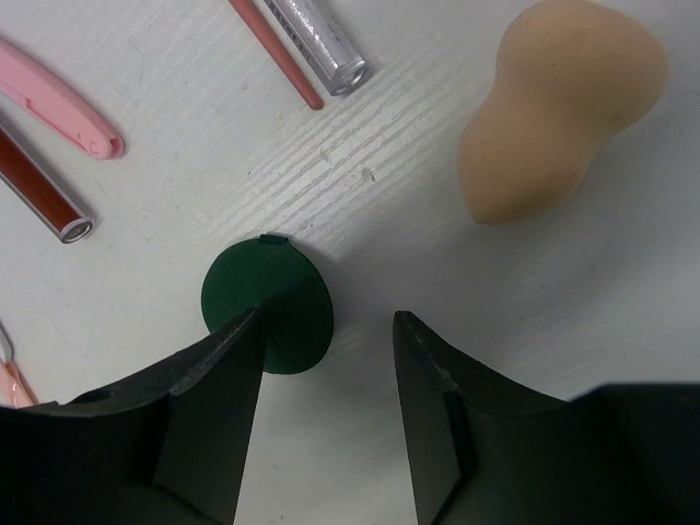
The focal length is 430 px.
**Question:** From the camera, how far is the beige sponge at (558, 104)? I need it in cm.
**Answer:** 9.5 cm

**Question:** what is distance of the pink stick at (60, 104) to the camera
I need it in cm.
**Answer:** 15.0 cm

**Question:** The dark green disc at (265, 307) is how far from the camera? I need it in cm.
**Answer:** 15.4 cm

